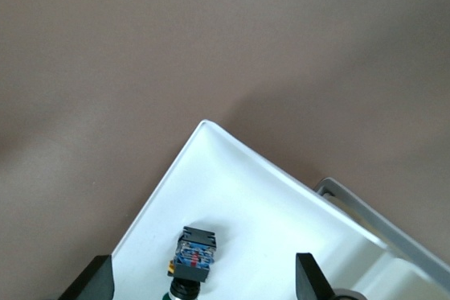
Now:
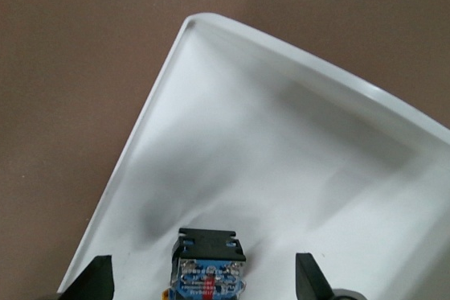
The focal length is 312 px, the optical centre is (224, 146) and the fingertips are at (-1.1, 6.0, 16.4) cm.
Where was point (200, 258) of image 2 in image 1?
[192, 241]
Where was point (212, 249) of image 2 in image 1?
[200, 239]
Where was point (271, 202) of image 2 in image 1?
[237, 218]
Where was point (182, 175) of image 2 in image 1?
[190, 200]
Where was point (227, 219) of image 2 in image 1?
[211, 225]
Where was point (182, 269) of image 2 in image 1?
[182, 246]
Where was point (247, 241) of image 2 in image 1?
[220, 238]
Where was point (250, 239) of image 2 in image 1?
[222, 237]
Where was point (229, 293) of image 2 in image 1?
[205, 264]
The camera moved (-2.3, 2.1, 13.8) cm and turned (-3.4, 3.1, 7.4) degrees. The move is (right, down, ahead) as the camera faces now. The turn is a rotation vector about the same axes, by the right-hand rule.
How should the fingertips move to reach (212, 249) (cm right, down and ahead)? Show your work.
In image 1: (200, 239)
Lens distortion: small
Corrected for the turn = (200, 239) rotated by (3.4, -3.1, -7.4) degrees = (194, 223)
Disparity in y = 223 − 249 = -26 px
Pixels from centre = 223 − 146 = 77 px
Depth = (focal length × move down − pixels from centre × move ahead) ÷ disparity = (312 × 2.1 − 77 × 13.8) ÷ (-26) = (655.2 − 1062.6) ÷ (-26) = -407.4 ÷ (-26) = 15.7 cm
Right of the camera = (x − centre x) × depth ÷ focal length = (212 − 224) × 15.7 ÷ 312 = -0.6 cm
Down from the camera = (y − centre y) × depth ÷ focal length = (249 − 146) × 15.7 ÷ 312 = 5.2 cm
From the fingertips = (right, down, depth) − fingertips = (-0.6, 5.2, 15.7) − (-1.1, 6.0, 16.4) = (0.5, -0.8, -0.7) cm
Would closing now pinch that exact spot? yes
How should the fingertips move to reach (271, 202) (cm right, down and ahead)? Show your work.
In image 1: (237, 218)
Lens distortion: small
Corrected for the turn = (237, 218) rotated by (3.4, -3.1, -7.4) degrees = (228, 198)
Disparity in x = 228 − 271 = -43 px
Pixels from centre = 228 − 224 = 4 px
Depth = (focal length × move right − pixels from centre × move ahead) ÷ disparity = (312 × (-2.3) − 4 × 13.8) ÷ (-43) = (-717.6 − 55.2) ÷ (-43) = -772.8 ÷ (-43) = 18.0 cm
Right of the camera = (x − centre x) × depth ÷ focal length = (271 − 224) × 18.0 ÷ 312 = 2.7 cm
Down from the camera = (y − centre y) × depth ÷ focal length = (202 − 146) × 18.0 ÷ 312 = 3.2 cm
From the fingertips = (right, down, depth) − fingertips = (2.7, 3.2, 18.0) − (-1.1, 6.0, 16.4) = (3.8, -2.8, 1.6) cm
Would closing now pinch that exact spot? no
